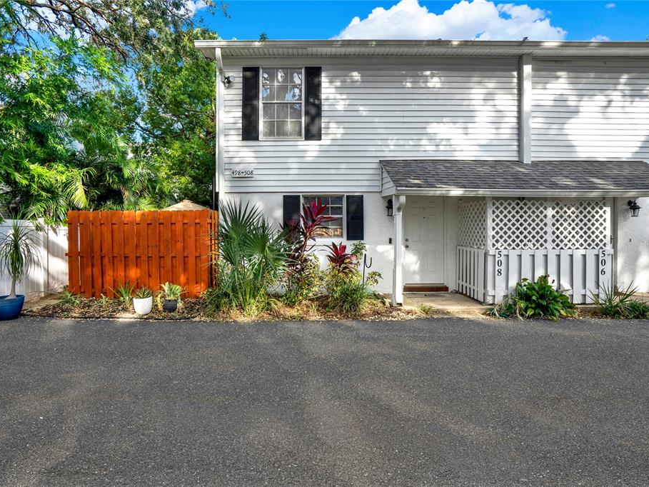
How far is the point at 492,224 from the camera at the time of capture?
23.3ft

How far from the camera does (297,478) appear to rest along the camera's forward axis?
2.29 metres

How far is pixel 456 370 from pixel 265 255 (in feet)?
11.6

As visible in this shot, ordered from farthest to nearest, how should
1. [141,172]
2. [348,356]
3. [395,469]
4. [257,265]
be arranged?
1. [141,172]
2. [257,265]
3. [348,356]
4. [395,469]

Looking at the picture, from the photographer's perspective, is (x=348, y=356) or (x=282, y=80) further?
(x=282, y=80)

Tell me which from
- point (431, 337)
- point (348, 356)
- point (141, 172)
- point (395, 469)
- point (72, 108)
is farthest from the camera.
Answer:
point (141, 172)

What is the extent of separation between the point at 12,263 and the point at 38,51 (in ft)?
13.0

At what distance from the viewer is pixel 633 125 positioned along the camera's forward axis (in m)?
8.38

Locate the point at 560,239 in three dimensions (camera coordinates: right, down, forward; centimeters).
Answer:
(427, -7, 714)

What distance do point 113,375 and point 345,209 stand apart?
528 centimetres

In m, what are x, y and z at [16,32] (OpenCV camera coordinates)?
(-8.10, -5.55, 10.02)

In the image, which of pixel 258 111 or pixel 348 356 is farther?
pixel 258 111

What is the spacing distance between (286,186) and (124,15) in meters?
8.06

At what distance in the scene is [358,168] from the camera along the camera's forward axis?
26.4 feet

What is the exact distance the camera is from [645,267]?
27.3 ft

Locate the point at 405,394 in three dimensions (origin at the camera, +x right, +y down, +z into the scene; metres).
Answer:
(0.73, 1.35, 3.50)

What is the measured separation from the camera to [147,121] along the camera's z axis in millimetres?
14738

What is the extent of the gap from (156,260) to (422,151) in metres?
5.80

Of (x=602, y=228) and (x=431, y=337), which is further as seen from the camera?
(x=602, y=228)

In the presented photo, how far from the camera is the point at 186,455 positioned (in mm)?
2494

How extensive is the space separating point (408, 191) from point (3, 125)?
6.94 m

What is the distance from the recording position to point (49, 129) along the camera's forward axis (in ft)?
24.0

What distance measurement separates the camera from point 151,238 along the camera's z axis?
736cm
